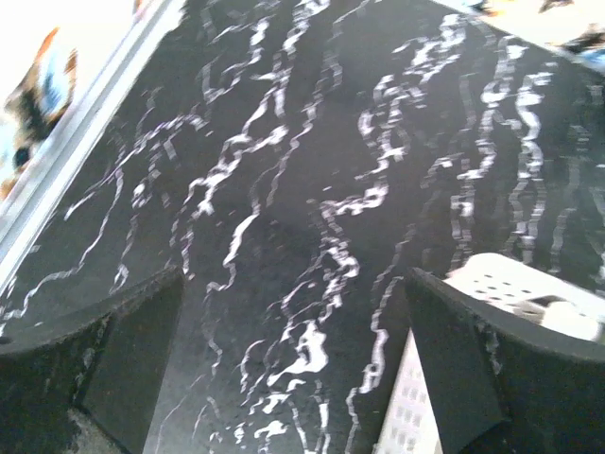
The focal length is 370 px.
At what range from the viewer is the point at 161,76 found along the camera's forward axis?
34.8cm

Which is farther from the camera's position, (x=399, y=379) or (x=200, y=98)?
(x=200, y=98)

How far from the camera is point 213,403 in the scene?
27.7cm

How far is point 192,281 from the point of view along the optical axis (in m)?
0.300

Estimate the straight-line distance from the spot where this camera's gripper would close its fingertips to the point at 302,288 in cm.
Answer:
16.4

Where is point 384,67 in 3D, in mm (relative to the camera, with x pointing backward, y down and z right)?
(-387, -171, 93)

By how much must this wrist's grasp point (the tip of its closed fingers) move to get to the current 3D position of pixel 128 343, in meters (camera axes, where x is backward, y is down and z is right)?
(0.047, 0.013, -0.046)

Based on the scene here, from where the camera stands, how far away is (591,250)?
36.0 cm

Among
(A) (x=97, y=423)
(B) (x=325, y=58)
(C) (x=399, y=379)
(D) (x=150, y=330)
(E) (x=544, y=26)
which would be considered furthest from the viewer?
(E) (x=544, y=26)

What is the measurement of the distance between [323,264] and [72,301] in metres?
0.201

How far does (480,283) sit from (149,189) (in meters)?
0.275

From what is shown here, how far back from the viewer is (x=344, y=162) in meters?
0.349

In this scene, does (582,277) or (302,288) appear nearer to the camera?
(302,288)

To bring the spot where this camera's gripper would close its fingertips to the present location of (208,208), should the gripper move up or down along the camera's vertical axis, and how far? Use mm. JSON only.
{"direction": "up", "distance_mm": 37}

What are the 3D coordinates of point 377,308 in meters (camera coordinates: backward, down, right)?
(-0.314, 0.066, 0.070)

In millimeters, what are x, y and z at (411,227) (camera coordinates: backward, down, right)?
(-340, -3, 107)

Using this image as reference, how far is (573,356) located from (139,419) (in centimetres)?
11.2

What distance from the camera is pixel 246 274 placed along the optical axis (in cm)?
30.7

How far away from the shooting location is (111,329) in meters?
0.093

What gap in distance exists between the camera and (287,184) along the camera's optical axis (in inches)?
13.17

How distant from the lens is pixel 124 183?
12.38 inches

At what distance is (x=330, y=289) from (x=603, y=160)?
13.25 inches

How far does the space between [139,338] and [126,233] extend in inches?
8.54

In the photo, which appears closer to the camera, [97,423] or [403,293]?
[97,423]

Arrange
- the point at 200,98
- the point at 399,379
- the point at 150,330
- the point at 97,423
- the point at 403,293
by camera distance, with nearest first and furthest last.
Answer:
the point at 97,423 < the point at 150,330 < the point at 399,379 < the point at 403,293 < the point at 200,98

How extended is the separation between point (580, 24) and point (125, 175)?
0.518 metres

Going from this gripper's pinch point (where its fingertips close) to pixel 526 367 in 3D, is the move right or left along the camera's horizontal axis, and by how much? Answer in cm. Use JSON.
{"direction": "right", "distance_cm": 4.6}
